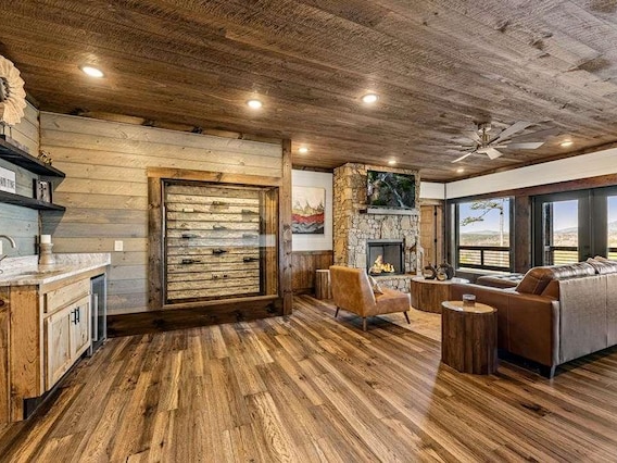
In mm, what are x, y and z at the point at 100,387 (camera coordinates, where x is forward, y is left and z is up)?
(2461, 1735, -1298)

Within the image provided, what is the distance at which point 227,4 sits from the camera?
6.33 feet

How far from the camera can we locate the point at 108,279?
368 cm

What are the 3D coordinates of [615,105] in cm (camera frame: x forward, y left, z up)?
(359, -368, 151)

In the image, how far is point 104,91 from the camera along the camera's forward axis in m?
3.10

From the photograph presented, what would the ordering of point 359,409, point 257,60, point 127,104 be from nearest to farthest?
1. point 359,409
2. point 257,60
3. point 127,104

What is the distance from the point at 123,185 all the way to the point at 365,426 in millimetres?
3761

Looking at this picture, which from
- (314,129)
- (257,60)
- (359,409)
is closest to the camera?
(359,409)

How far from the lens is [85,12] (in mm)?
1983

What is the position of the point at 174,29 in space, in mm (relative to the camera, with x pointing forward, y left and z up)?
(2164, 982, 1474)

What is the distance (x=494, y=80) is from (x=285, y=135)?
271 centimetres

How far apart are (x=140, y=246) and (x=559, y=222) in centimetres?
752

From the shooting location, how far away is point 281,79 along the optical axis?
2.92 metres

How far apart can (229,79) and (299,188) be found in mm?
3687

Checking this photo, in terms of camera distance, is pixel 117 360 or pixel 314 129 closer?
pixel 117 360

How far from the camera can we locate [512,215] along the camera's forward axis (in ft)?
22.3

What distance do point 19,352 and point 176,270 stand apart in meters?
2.25

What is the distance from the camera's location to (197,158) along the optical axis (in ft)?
13.5

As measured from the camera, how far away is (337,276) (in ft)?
14.3

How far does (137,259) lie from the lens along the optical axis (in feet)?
12.6

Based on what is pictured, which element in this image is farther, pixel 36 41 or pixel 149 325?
pixel 149 325

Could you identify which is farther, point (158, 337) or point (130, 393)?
point (158, 337)

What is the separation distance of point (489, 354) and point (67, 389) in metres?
3.61
